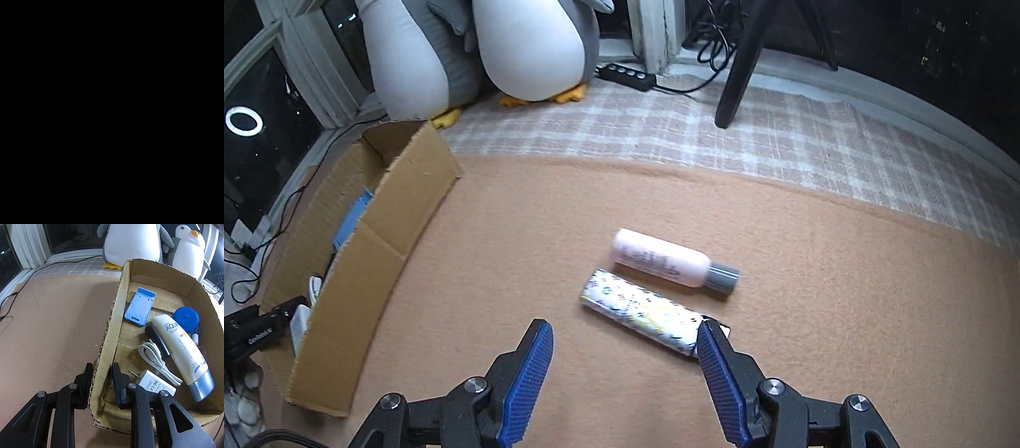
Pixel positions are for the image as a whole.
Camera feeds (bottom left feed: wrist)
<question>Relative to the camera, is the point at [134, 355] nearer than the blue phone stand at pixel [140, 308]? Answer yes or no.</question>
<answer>yes</answer>
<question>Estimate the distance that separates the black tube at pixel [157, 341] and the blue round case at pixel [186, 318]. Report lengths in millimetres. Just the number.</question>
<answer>77</answer>
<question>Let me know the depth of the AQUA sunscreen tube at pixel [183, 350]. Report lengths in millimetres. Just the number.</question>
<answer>114</answer>
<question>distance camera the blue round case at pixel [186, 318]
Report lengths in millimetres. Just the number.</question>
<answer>146</answer>
